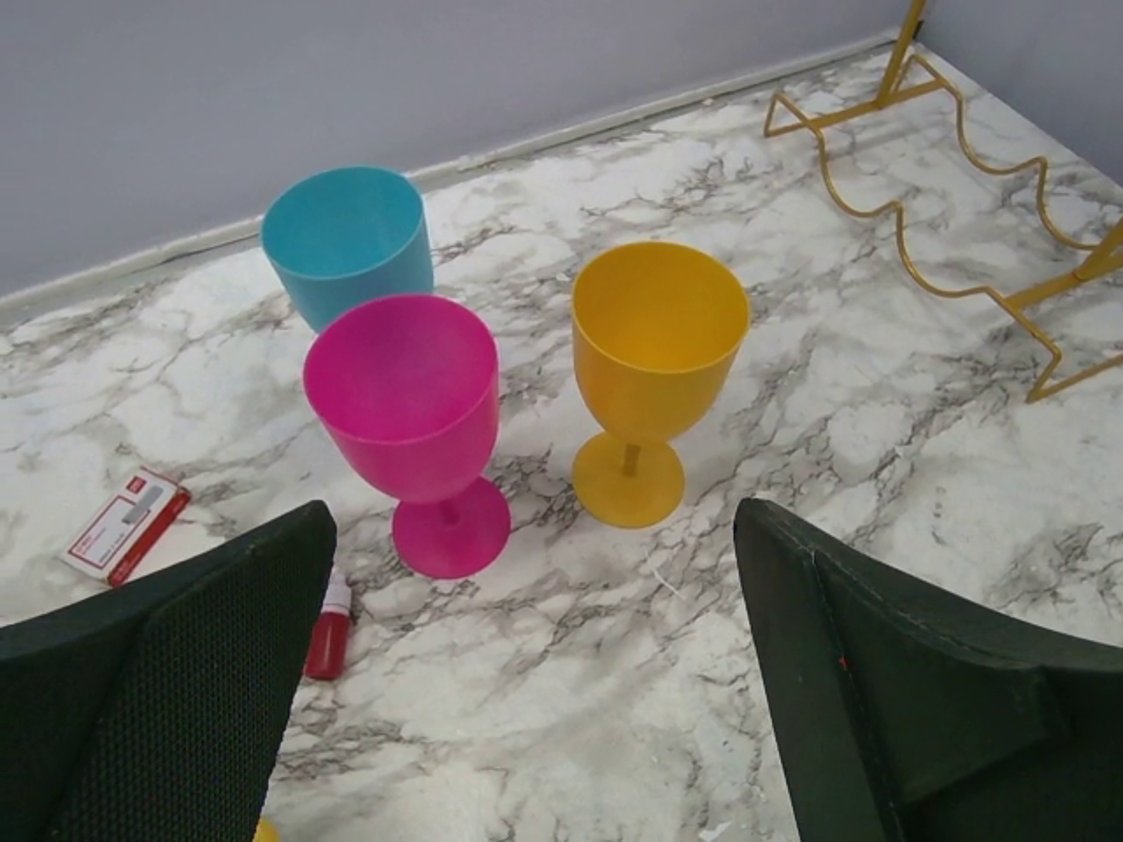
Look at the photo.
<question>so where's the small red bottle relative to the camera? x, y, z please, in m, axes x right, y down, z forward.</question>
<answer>(-0.131, 0.125, 0.376)</answer>
